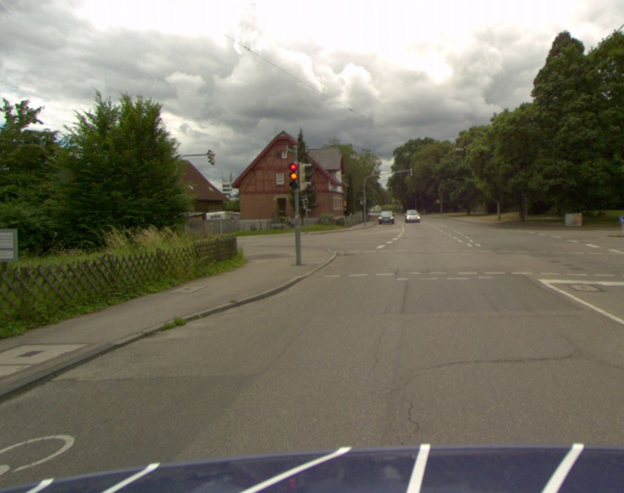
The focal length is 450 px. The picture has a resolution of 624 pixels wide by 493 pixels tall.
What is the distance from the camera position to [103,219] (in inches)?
823

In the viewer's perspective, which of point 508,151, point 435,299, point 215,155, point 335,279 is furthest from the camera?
point 508,151

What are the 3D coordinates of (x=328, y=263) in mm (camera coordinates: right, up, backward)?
(752, -563, -15839)

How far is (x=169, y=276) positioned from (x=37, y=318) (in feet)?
11.8

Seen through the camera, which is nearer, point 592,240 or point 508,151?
point 592,240

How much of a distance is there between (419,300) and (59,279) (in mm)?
5901

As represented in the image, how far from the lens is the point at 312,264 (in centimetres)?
1571

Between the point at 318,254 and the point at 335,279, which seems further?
the point at 318,254

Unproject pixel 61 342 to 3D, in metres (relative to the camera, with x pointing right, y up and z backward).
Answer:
(-3.23, -1.27, -7.39)

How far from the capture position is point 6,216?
20748 millimetres

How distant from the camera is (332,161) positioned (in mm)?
53564

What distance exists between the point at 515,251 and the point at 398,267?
15.5 feet

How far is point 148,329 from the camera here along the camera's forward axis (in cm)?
773

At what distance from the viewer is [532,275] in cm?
977

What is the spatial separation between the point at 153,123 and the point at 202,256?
10.8 metres

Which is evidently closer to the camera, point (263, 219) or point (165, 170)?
point (165, 170)

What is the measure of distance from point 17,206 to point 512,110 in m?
38.4

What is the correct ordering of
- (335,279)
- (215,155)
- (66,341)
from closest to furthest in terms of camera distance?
(66,341)
(335,279)
(215,155)

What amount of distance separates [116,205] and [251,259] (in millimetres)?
6413

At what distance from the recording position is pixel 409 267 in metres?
13.7

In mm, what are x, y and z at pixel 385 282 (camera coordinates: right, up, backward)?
(1913, -872, -11119)

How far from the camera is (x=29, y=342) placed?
7481mm

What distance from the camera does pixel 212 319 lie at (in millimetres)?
8302
